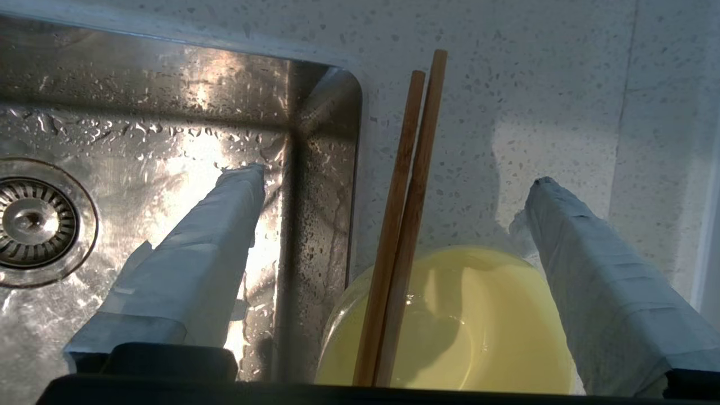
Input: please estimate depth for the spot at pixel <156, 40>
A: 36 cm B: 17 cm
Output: B
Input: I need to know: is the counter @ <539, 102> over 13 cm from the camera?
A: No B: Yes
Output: B
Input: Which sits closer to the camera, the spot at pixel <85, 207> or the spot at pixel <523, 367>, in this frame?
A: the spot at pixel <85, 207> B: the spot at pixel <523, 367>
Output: B
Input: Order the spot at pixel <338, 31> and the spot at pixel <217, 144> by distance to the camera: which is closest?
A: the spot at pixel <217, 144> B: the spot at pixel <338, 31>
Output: B
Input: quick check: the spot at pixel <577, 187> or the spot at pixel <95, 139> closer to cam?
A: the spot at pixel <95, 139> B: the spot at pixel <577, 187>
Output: B
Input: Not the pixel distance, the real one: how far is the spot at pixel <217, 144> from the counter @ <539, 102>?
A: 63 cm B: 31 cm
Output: B
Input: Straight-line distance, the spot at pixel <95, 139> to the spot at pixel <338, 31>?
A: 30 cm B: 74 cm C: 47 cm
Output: A
